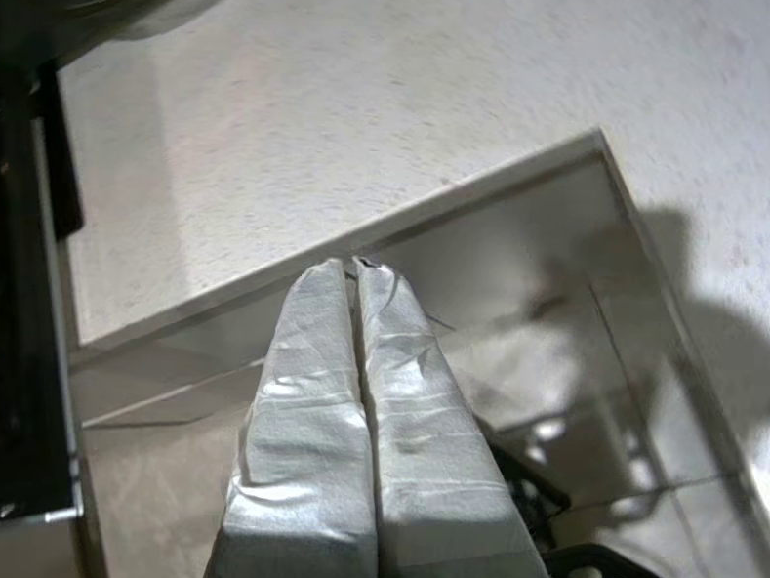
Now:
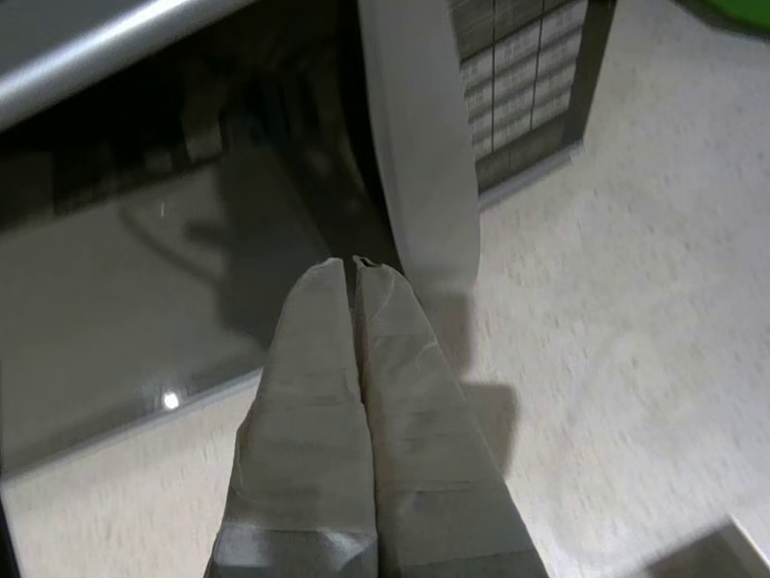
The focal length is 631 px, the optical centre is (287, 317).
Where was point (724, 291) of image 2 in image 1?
out of view
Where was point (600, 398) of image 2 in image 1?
[508, 25]
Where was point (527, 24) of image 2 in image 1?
out of view
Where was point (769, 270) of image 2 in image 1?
out of view
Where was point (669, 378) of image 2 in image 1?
[570, 6]
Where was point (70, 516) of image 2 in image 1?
[106, 124]
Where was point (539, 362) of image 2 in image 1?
out of view
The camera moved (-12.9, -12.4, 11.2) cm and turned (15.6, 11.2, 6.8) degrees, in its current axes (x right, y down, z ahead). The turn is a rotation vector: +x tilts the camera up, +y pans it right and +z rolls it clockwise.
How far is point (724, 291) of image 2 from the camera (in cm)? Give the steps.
In image 1: out of view, so can't triangulate
Depth ≈ 33.5 cm
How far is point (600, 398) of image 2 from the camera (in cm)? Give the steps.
In image 1: (508, 25)
Lens distortion: small
With the camera's turn undone = (508, 25) rotated by (-15.6, -11.2, -6.8) degrees = (342, 208)
Disparity in x = 342 − 600 = -258 px
Pixels from centre = 342 − 287 = 55 px
Depth = (focal length × move right − pixels from centre × move ahead) / disparity = (631 × (-12.9) − 55 × 11.2) / (-258) = (-8139.9 − 616) / (-258) = -8755.9 / (-258) = 33.9 cm
